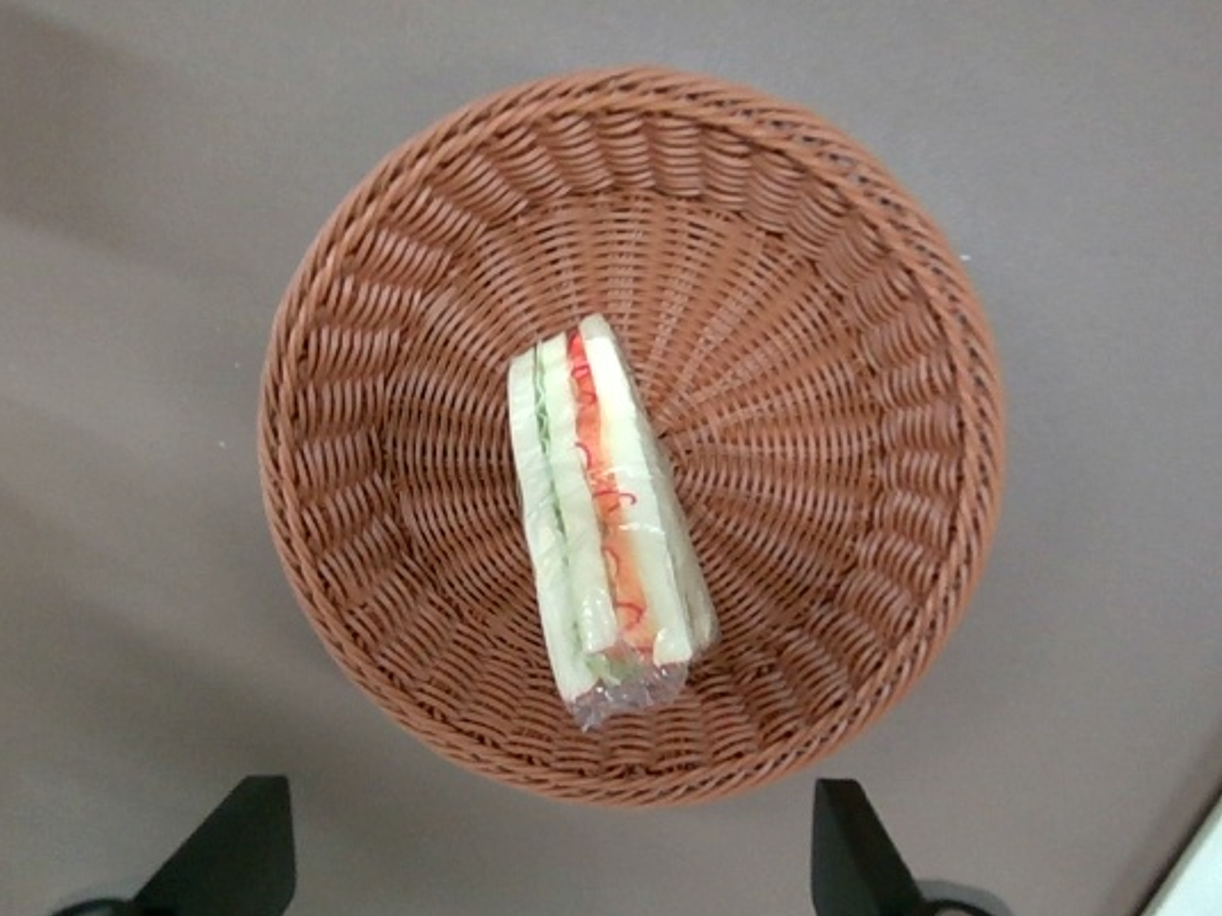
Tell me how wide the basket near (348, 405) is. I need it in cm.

The basket near (348, 405): about 29.0 cm.

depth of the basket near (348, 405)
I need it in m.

It's about 0.376 m away.

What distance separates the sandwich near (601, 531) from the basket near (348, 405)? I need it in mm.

Just about 138 mm.

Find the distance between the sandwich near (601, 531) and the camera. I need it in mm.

It's roughly 308 mm from the lens.

